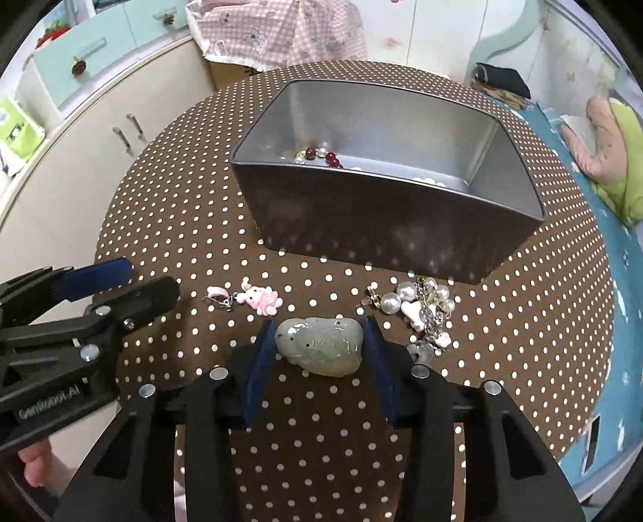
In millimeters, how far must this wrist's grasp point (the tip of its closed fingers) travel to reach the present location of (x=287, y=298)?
27

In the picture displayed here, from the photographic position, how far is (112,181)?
53.2cm

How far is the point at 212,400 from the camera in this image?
61mm

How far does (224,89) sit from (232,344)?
35.7 cm

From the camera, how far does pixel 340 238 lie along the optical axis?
0.412 feet

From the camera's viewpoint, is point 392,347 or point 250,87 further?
point 250,87

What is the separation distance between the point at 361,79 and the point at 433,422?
373mm

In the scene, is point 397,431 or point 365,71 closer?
point 397,431

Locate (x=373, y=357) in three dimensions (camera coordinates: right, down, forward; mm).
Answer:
(22, 35, 92)

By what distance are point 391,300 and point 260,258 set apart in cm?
8.1

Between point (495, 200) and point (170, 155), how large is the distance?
0.292 metres

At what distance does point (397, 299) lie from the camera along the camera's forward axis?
124 mm

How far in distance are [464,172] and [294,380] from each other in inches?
7.52

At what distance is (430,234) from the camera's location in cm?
10.5

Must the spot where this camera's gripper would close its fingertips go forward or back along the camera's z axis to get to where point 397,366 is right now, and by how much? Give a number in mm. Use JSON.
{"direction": "back", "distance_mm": 50}

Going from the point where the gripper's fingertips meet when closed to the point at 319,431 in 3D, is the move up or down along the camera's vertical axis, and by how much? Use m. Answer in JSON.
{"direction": "down", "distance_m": 0.045}

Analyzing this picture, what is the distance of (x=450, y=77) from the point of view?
1.036 metres

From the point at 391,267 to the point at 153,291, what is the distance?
12.8 cm

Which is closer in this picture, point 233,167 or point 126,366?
point 233,167

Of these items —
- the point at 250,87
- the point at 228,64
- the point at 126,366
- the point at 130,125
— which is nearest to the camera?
the point at 126,366

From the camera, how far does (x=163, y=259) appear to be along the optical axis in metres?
0.154

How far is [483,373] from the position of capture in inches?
4.30

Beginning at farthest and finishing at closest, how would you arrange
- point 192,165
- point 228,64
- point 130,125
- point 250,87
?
point 228,64, point 130,125, point 250,87, point 192,165

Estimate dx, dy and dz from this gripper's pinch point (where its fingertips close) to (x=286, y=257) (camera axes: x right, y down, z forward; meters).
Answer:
(-0.020, -0.042, 0.020)

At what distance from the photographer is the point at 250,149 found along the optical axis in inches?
4.20

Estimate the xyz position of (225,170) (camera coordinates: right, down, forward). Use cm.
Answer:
(-7.8, -8.3, 19.1)

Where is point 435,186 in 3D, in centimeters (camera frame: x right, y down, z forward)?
(4.3, -3.0, 8.1)
